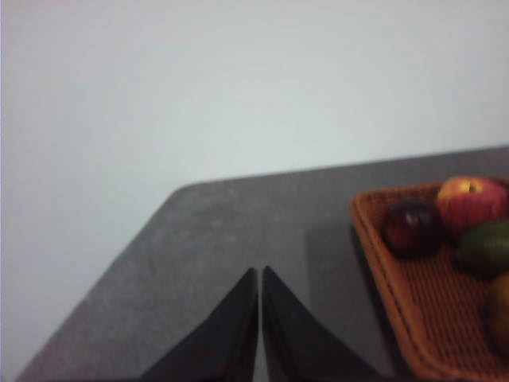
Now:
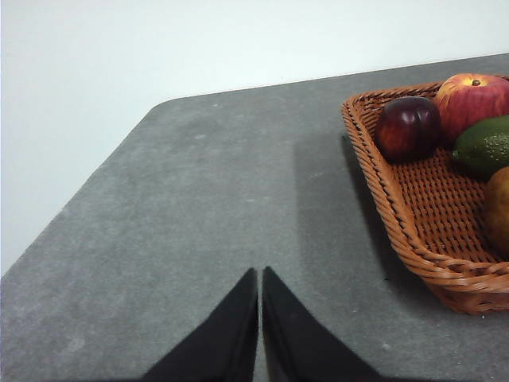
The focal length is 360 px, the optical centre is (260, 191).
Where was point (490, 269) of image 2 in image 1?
[493, 381]
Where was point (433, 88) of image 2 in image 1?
[434, 189]
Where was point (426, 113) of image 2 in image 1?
[428, 214]
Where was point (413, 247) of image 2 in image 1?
[421, 358]
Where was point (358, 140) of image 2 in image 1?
[366, 238]
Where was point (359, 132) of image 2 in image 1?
[367, 230]
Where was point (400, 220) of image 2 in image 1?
[408, 328]
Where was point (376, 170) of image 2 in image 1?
[384, 271]
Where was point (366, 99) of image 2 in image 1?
[372, 197]
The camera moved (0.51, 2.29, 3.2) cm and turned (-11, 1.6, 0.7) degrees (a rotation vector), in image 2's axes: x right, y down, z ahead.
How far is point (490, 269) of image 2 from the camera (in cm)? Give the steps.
Match in image 1: (493, 381)
Lens distortion: small
Corrected for the turn = (493, 381) rotated by (11, -1.6, -0.7) degrees = (464, 295)
Disparity in x = 464 - 490 = -26 px
Pixels from centre = 464 - 260 = 204 px
Depth = (focal length * move right - pixels from centre * move ahead) / disparity = (360 * 0.51 - 204 * 3.2) / (-26) = (183.6 - 652.8) / (-26) = -469.2 / (-26) = 18.0 cm
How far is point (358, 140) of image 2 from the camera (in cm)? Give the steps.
Match in image 1: (366, 238)
Lens distortion: small
Corrected for the turn = (366, 238) rotated by (11, -1.6, -0.7) degrees = (355, 167)
Disparity in y = 167 - 140 = 27 px
Pixels from centre = 167 - 191 = -24 px
Depth = (focal length * move down - pixels from centre * move ahead) / disparity = (360 * 2.29 - (-24) * 3.2) / 27 = (824.4 - (-76.8)) / 27 = 901.2 / 27 = 33.4 cm
